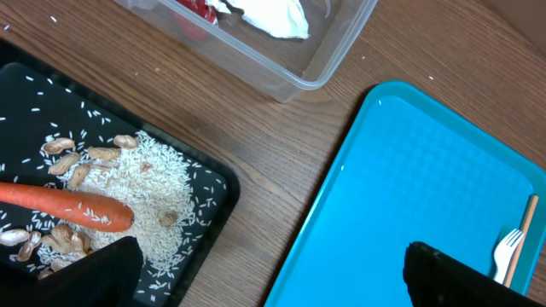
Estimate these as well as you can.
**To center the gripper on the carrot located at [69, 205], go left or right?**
Left.

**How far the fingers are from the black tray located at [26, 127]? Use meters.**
Roughly 0.301 meters.

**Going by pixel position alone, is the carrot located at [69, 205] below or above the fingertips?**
Above.

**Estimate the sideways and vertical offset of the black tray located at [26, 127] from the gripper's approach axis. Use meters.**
0.241 meters left / 0.021 meters down.

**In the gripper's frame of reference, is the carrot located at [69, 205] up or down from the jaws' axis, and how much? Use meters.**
0.080 meters down.

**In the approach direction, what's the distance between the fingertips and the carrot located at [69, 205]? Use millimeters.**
Roughly 134 millimeters.

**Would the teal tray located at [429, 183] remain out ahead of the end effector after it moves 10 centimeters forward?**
Yes.

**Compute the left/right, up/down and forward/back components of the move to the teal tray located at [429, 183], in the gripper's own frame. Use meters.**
0.198 meters right / 0.116 meters down / 0.229 meters forward.

